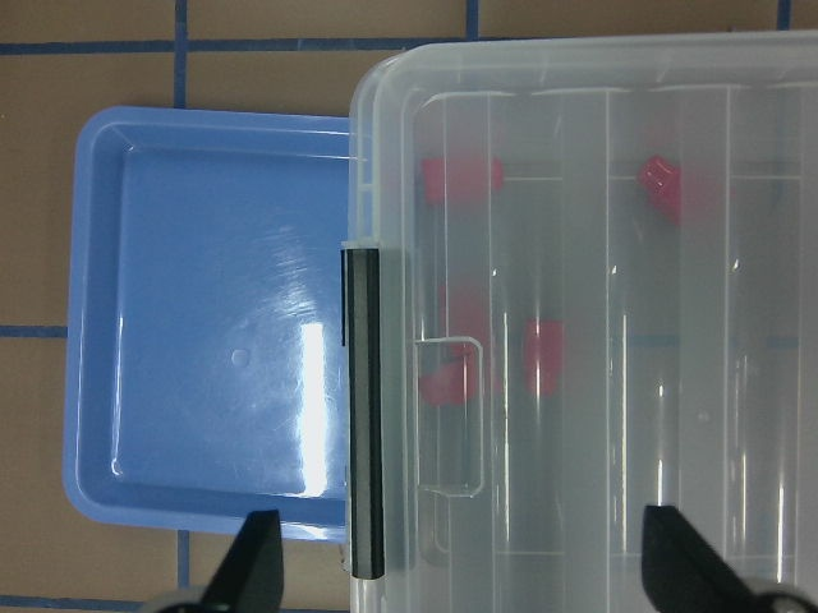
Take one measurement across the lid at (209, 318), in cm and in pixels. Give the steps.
True span ≈ 33.0 cm
Edges: (202, 529), (217, 112)
Span in pixels = √((217 - 202)² + (529 - 112)²) = 417 px
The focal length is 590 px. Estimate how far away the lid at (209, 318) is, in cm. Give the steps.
Distance = focal length · true span / span in pixels = 590 · 33.0 / 417 = 46.7 cm
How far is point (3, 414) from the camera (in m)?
0.503
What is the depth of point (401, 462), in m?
0.316
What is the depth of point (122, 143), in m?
0.479
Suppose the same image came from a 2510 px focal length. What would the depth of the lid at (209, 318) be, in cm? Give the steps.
Distance = focal length · true span / span in pixels = 2510 · 33.0 / 417 = 198.6 cm
